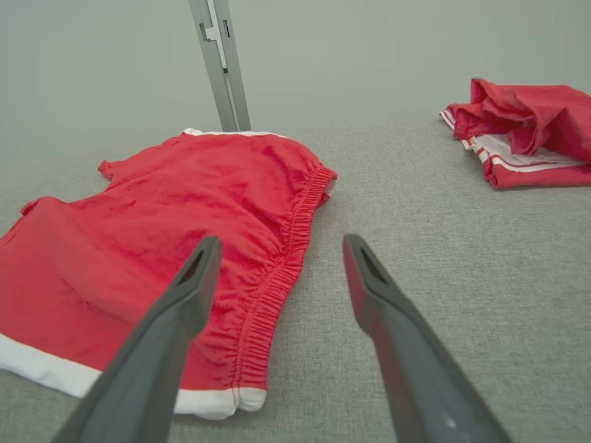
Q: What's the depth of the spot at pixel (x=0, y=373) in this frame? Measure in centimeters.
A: 18.4
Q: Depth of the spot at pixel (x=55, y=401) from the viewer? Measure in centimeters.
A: 17.0
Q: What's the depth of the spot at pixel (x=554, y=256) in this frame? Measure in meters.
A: 0.216
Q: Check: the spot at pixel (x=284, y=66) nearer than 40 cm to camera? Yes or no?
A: No
